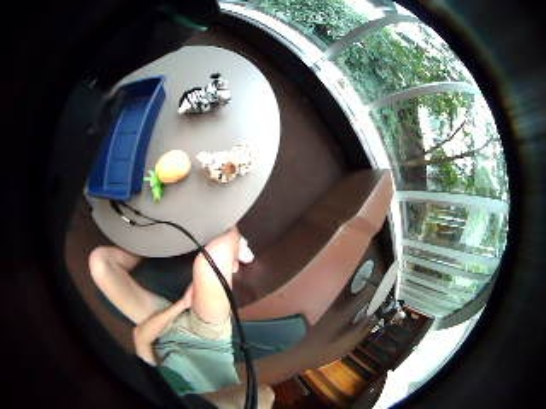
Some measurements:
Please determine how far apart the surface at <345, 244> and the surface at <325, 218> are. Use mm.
My estimate is 206 millimetres.
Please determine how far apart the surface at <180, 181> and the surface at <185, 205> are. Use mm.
My estimate is 75 millimetres.
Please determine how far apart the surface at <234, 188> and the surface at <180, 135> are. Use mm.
My estimate is 253 millimetres.
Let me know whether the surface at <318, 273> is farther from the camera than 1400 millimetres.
No
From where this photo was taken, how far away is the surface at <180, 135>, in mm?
About 320 millimetres.
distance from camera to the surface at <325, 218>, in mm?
799 millimetres, roughly.
